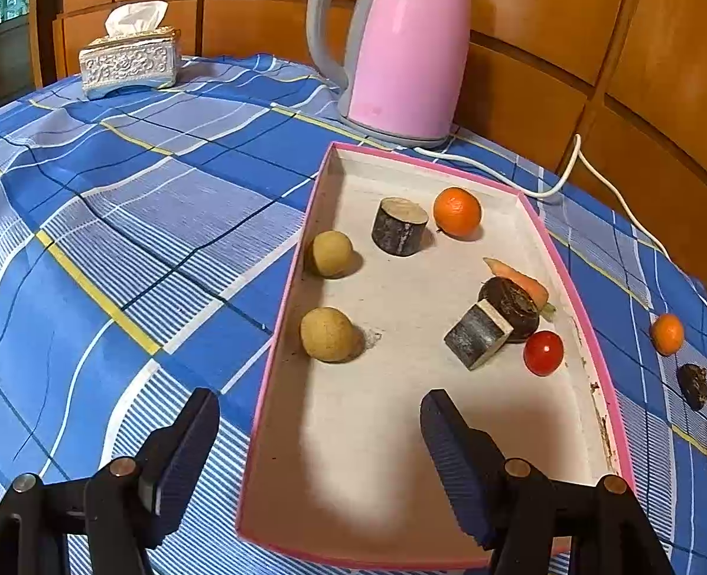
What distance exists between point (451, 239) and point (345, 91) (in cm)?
23.2

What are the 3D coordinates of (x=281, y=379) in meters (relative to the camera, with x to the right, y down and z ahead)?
(-0.033, 0.043, 0.164)

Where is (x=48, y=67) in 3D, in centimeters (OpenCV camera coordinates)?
(-134.1, -103.1, 96.7)

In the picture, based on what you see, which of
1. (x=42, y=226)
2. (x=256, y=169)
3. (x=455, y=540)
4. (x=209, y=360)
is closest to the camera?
(x=455, y=540)

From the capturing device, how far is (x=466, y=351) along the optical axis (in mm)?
181

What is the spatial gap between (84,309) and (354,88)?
34.9 centimetres

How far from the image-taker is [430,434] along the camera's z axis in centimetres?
10.4

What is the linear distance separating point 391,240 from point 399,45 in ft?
0.77

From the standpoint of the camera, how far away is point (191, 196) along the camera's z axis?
26.2cm

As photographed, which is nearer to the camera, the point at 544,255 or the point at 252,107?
the point at 544,255

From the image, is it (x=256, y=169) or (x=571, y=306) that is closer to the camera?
(x=571, y=306)

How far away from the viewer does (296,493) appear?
0.422 feet

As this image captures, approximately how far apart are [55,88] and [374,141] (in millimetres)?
663

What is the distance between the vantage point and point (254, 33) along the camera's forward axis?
57.3 cm

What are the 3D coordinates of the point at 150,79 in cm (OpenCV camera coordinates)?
(-31.8, -34.3, 45.0)

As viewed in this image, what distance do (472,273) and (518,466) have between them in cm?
19.2

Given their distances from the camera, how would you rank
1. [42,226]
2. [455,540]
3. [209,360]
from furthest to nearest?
[42,226] → [209,360] → [455,540]

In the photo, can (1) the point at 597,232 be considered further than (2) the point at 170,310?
Yes

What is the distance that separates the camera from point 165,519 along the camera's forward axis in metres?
0.06

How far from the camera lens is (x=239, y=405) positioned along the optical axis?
0.15 meters

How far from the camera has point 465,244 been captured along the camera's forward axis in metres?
0.28

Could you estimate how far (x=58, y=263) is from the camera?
0.18 metres

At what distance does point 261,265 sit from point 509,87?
474 millimetres
